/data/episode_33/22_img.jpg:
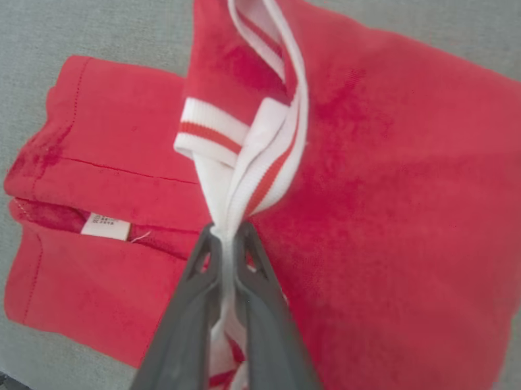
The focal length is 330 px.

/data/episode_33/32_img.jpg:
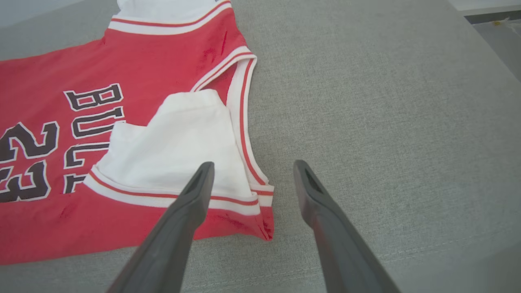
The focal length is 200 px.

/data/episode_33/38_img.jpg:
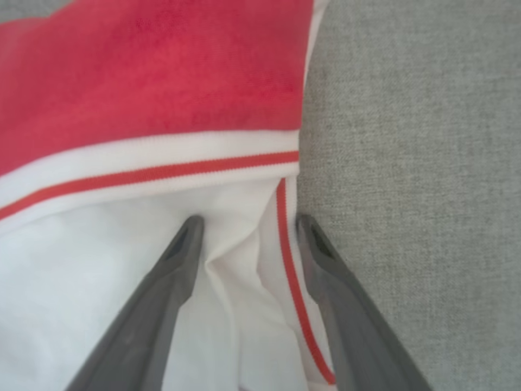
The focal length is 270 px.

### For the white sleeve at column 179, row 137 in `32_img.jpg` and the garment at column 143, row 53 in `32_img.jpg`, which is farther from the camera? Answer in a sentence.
Comparing the white sleeve at column 179, row 137 in `32_img.jpg` with the garment at column 143, row 53 in `32_img.jpg`, the object at greater depth is the garment.

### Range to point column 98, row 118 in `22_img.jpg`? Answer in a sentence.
Point column 98, row 118 in `22_img.jpg` appears at a camera distance of 19 cm.

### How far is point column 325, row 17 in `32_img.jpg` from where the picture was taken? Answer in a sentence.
The distance between the lens and point column 325, row 17 in `32_img.jpg` is 23 cm.

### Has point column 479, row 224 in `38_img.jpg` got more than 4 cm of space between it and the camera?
yes

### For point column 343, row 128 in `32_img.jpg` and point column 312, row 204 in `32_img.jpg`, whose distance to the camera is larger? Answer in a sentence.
Between point column 312, row 204 in `32_img.jpg` and point column 343, row 128 in `32_img.jpg`, the one that lies farther from the camera is point column 343, row 128 in `32_img.jpg`.

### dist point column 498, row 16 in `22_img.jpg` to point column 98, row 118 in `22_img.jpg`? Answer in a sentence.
Measured point to point, point column 498, row 16 in `22_img.jpg` and point column 98, row 118 in `22_img.jpg` are 23 cm apart.

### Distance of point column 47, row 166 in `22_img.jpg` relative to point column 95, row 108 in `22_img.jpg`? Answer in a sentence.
The straight-line distance between point column 95, row 108 in `22_img.jpg` and point column 47, row 166 in `22_img.jpg` is 5 cm.

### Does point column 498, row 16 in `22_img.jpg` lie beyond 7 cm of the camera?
yes

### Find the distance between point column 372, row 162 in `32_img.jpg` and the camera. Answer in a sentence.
The scene depth at point column 372, row 162 in `32_img.jpg` is 17 cm.

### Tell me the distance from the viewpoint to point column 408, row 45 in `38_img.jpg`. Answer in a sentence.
The distance between the lens and point column 408, row 45 in `38_img.jpg` is 10 cm.

